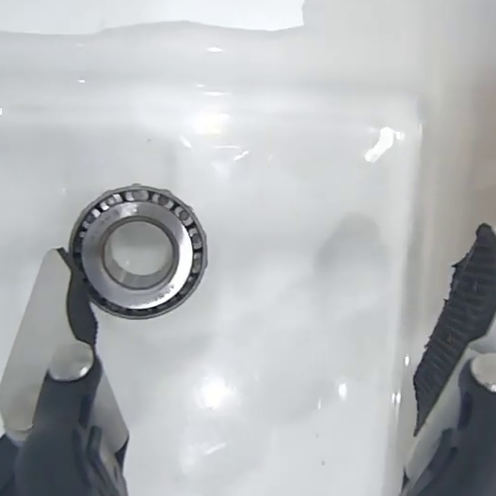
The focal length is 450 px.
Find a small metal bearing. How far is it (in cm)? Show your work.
Pixel: (123, 292)
Edge pixels: (115, 190), (167, 310)
Size in pixels = √((167 − 115)² + (310 − 190)²) = 131 px
Physical size ≈ 3.8 cm
Distance from the camera = focal length × physical size ÷ size in pixels = 450 × 3.8 ÷ 131 = 13.1 cm
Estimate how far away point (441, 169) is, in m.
0.15
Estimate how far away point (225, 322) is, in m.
0.15
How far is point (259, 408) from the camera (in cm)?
15.9
